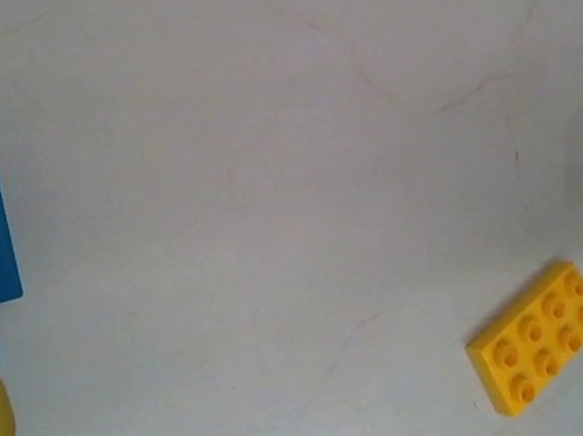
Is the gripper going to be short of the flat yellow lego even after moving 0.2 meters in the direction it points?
no

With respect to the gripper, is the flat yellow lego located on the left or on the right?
Going by the photo, right.

